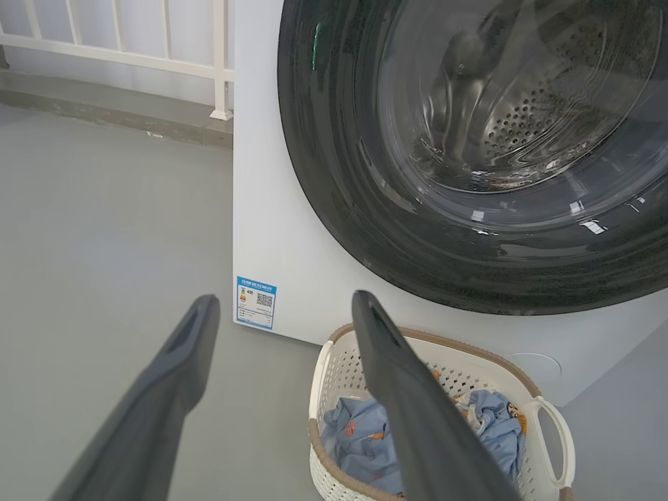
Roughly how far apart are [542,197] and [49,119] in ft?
4.93

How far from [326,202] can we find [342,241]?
0.168ft

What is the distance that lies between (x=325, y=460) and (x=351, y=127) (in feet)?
1.07

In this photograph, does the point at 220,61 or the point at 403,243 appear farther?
the point at 220,61

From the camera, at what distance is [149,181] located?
920 millimetres

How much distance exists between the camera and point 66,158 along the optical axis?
3.072 feet

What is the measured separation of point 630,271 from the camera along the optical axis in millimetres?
362

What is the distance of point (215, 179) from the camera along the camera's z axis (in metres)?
0.98

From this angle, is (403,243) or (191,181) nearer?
(403,243)

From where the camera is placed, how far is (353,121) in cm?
34.4

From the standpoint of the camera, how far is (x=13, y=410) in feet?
1.35

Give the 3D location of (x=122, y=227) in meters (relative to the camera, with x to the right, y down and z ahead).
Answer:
(-0.488, -0.053, 0.747)

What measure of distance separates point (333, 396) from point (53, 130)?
127.2 cm

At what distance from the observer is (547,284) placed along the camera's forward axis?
38.9 centimetres

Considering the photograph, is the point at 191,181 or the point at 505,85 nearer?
the point at 505,85

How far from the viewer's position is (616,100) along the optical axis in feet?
1.10

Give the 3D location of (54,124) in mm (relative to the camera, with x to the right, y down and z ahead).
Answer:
(-984, -445, 1090)

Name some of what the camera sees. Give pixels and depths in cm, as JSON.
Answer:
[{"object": "white railing", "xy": [131, 58], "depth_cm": 104.2}, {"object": "door", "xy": [337, 208], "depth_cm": 38.0}, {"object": "blue label", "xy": [255, 303], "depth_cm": 53.8}]
